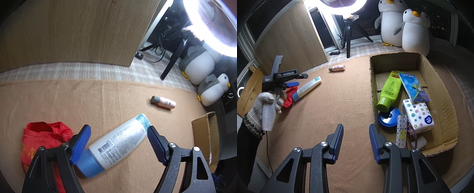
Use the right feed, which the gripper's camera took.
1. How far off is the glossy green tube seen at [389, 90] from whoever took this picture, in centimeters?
~20.3 cm
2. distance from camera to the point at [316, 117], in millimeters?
~259 mm
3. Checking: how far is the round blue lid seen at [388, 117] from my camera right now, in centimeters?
~17.9 cm
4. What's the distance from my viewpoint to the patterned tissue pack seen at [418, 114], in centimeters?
~14.6 cm
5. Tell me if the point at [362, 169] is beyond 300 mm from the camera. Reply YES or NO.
NO
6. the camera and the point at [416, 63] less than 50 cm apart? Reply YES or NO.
YES
